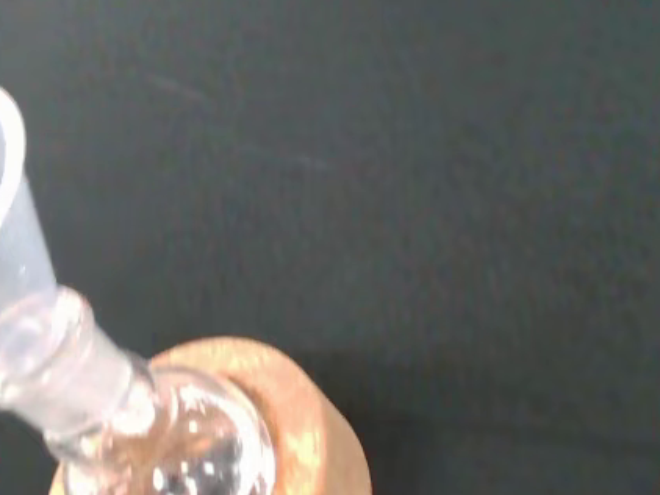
Pixel column 366, row 192 lies at roughly 317 mm from the camera.
The depth of pixel column 268, row 13 is 406 mm.
A straight line from pixel column 366, row 192 to pixel column 656, row 305 would be 106 mm long.
distance from pixel column 441, row 419 to pixel column 606, row 277 is roughly 59 mm
Pixel column 180, row 169 appears at a camera distance of 365 mm.
